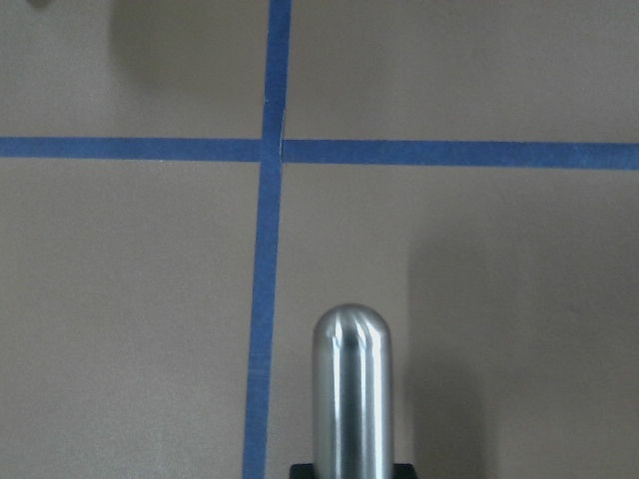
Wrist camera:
Find which of the surface at <240, 324> and the surface at <368, 317> lies farther from the camera. the surface at <240, 324>
What distance separates the surface at <260, 204> from the camera (millimeters)? 197 millimeters
Say the depth of the surface at <588, 162>. Use millimeters. 172 millimeters
